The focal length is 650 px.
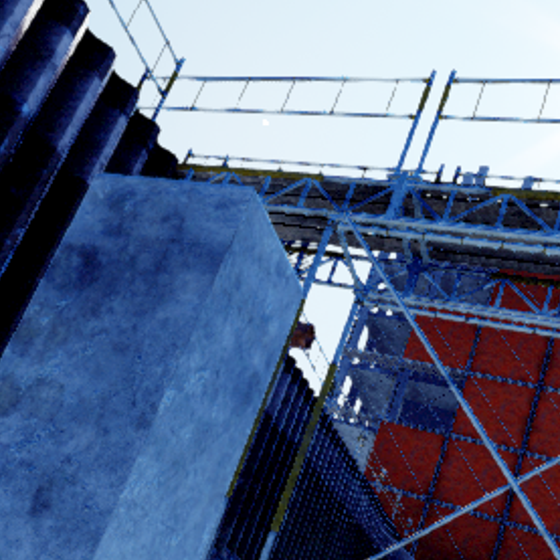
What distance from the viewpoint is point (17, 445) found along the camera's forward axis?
174 cm

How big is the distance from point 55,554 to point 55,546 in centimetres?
2

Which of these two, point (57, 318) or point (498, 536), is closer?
point (57, 318)

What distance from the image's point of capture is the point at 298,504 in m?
13.8

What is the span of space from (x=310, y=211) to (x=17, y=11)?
10.5 ft

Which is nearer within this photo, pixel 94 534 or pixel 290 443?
pixel 94 534

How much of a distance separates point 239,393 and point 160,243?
0.55m

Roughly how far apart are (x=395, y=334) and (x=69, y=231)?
45094mm

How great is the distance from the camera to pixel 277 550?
1321 centimetres

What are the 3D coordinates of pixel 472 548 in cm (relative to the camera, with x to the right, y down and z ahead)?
(1013, 1431, 3297)

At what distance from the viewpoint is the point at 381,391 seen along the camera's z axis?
45.2 m

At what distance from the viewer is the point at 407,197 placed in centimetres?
709

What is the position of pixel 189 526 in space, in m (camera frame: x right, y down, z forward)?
(-0.29, 0.78, 1.92)

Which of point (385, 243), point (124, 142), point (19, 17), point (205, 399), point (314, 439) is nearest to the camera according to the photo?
point (205, 399)

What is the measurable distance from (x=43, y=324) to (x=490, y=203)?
529 cm

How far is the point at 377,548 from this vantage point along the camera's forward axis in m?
22.1

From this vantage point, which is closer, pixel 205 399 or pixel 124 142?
pixel 205 399

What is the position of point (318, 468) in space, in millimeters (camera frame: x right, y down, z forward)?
(877, 4423, 14615)

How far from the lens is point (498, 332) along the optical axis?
3939 centimetres

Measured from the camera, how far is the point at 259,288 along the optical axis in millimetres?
2136

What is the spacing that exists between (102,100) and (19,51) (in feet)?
3.66

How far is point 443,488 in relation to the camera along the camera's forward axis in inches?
1383

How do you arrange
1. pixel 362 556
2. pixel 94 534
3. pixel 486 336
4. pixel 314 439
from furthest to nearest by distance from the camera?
1. pixel 486 336
2. pixel 362 556
3. pixel 314 439
4. pixel 94 534
